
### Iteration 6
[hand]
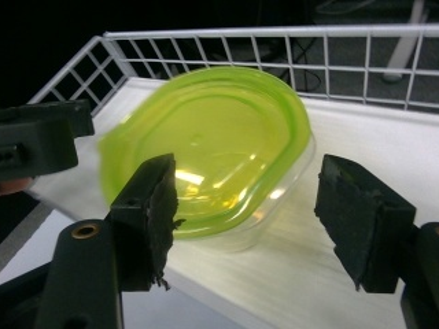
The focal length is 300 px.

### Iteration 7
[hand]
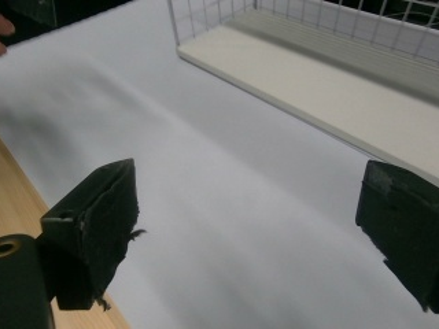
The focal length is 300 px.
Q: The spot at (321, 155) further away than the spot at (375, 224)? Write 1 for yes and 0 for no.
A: 1
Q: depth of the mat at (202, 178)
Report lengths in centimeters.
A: About 26.0 centimeters.
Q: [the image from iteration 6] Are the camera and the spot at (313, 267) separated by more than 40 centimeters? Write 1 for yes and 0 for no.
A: 0
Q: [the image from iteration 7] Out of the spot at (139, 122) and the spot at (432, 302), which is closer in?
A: The spot at (432, 302).
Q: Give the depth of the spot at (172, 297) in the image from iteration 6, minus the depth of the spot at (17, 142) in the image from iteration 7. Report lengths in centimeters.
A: 5.9 centimeters.
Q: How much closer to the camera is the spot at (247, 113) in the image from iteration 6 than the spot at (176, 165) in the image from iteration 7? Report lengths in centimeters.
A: 8.8 centimeters.
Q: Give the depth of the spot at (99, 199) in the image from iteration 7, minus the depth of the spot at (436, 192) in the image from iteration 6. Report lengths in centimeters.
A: -9.0 centimeters.
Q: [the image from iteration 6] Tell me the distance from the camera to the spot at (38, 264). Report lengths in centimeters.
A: About 46.7 centimeters.
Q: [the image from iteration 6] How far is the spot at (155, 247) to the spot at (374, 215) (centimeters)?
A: About 5.5 centimeters.
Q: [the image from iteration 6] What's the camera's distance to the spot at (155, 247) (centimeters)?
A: About 7.9 centimeters.
